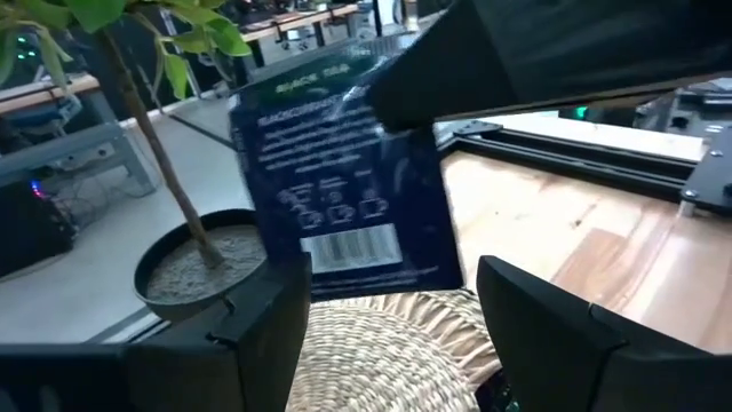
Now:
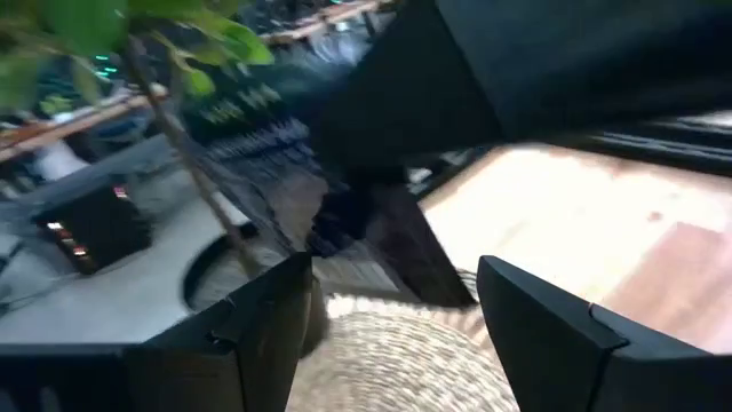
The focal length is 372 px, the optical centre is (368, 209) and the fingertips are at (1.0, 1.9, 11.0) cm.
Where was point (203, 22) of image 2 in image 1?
[187, 11]
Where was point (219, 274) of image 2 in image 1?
[174, 266]
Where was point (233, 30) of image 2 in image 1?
[218, 22]
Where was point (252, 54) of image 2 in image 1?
[233, 46]
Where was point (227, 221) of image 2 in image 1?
[189, 212]
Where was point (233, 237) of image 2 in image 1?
[195, 229]
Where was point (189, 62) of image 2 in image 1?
[167, 47]
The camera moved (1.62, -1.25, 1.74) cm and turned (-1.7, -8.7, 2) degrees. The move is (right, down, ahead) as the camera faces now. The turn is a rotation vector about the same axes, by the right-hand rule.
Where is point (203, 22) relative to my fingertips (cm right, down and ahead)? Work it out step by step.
In image 1: (187, 11)
Lens distortion: small
Corrected for the turn = (187, 11) rotated by (1.7, 8.7, -2) degrees = (244, 14)
Shift in x = 244 − 203 = 41 px
Pixels from centre = 244 − 368 = -124 px
Depth = (focal length × move right − pixels from centre × move ahead) / shift = (372 × 1.62 − (-124) × 1.74) / 41 = (602.64 − (-215.76)) / 41 = 818.4 / 41 = 20.0 cm
Right of the camera ≈ -9.0 cm
Down from the camera ≈ -10.2 cm
Offset = (right, down, depth) − fingertips = (-9.0, -10.2, 20.0) − (1.0, 1.9, 11.0) = (-10.0, -12.1, 9.0) cm
Between the fingers? no
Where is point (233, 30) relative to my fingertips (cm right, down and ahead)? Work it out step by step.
In image 1: (218, 22)
Lens distortion: small
Corrected for the turn = (218, 22) rotated by (1.7, 8.7, -2) degrees = (272, 22)
Shift in x = 272 − 233 = 39 px
Pixels from centre = 272 − 368 = -96 px
Depth = (focal length × move right − pixels from centre × move ahead) / shift = (372 × 1.62 − (-96) × 1.74) / 39 = (602.64 − (-167.04)) / 39 = 769.68 / 39 = 19.7 cm
Right of the camera = (x − centre x) × depth / focal length = (233 − 368) × 19.7 / 372 = -7.1 cm
Down from the camera = (y − centre y) × depth / focal length = (30 − 209) × 19.7 / 372 = -9.5 cm
Offset = (right, down, depth) − fingertips = (-7.1, -9.5, 19.7) − (1.0, 1.9, 11.0) = (-8.1, -11.4, 8.7) cm
Between the fingers? no
